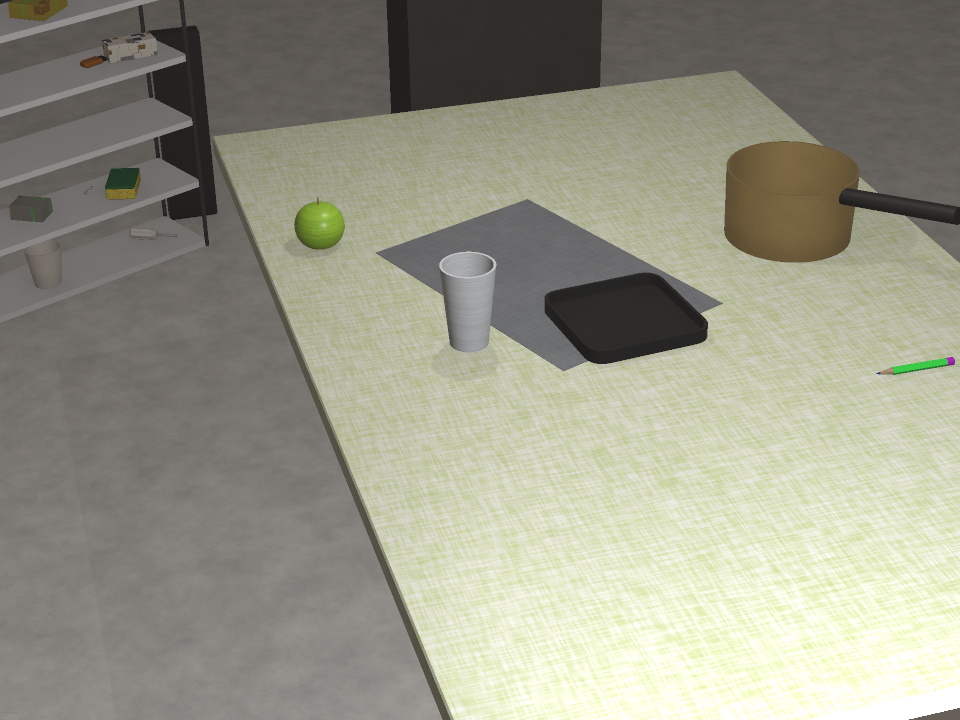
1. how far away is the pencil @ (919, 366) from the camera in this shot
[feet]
6.4 ft
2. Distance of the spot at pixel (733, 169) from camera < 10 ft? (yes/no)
yes
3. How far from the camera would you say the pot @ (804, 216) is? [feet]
7.1 ft
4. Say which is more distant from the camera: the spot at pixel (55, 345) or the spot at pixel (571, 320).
the spot at pixel (55, 345)
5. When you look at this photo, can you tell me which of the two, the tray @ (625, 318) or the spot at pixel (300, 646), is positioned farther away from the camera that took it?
the spot at pixel (300, 646)
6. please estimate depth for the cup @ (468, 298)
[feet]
6.5 ft
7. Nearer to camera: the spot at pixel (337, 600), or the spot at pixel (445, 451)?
the spot at pixel (445, 451)
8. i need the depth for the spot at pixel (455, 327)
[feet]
6.6 ft
